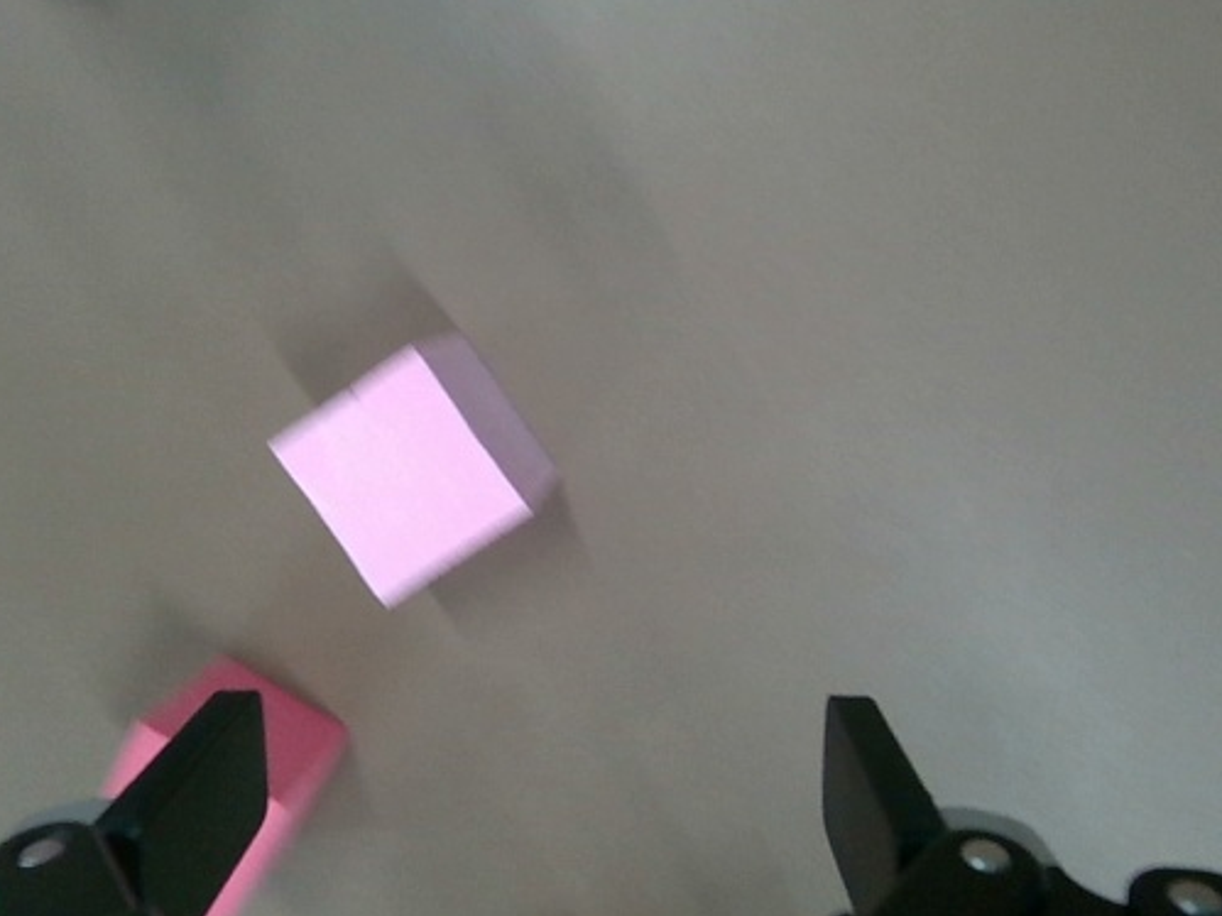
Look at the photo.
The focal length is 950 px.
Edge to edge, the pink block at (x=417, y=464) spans 7.5 cm.
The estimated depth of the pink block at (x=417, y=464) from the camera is 30.2 cm.
